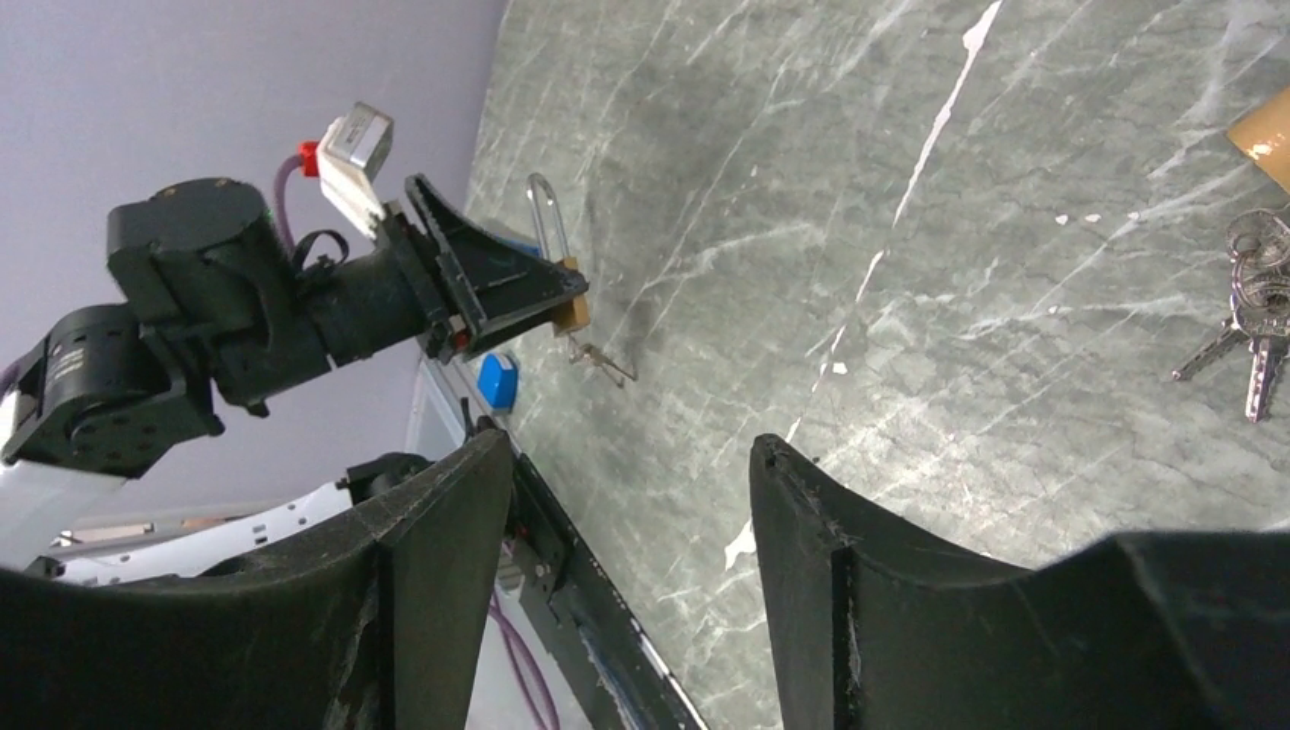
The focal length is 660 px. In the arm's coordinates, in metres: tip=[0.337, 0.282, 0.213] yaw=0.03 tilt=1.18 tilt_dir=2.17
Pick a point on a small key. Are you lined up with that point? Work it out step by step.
Small key: at (1216, 349)
Where the gripper would land, going straight down: (1032, 414)
Error right in the image ≈ 0.060 m
Error up in the image ≈ 0.025 m
Image right, in the arm's axes = (cos(yaw), sin(yaw)) = (cos(0.03), sin(0.03)) = (1.000, 0.030)
Image up, in the arm's axes = (-sin(yaw), cos(yaw)) = (-0.030, 1.000)
Move = error right · image right + error up · image up = 0.060 · (1.000, 0.030) + 0.025 · (-0.030, 1.000) = (0.059, 0.027) m
Target = tip + move = (0.337, 0.282) + (0.059, 0.027) = (0.396, 0.309) m
Length of the move = √(0.059² + 0.027²) = 0.065 m
Lined up (within 0.02 m)? 0.065 ≥ 0.02, so no
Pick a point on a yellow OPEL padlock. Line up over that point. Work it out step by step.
Yellow OPEL padlock: at (571, 318)
Where the gripper would land, going straight down: (1032, 414)
Error right in the image ≈ -0.260 m
Error up in the image ≈ 0.054 m
Image right, in the arm's axes = (cos(yaw), sin(yaw)) = (cos(0.03), sin(0.03)) = (1.000, 0.030)
Image up, in the arm's axes = (-sin(yaw), cos(yaw)) = (-0.030, 1.000)
Move = error right · image right + error up · image up = -0.260 · (1.000, 0.030) + 0.054 · (-0.030, 1.000) = (-0.262, 0.046) m
Target = tip + move = (0.337, 0.282) + (-0.262, 0.046) = (0.075, 0.328) m
Length of the move = √((-0.262)² + 0.046²) = 0.266 m
Lined up already (within 0.02 m)? 0.266 ≥ 0.02, so no
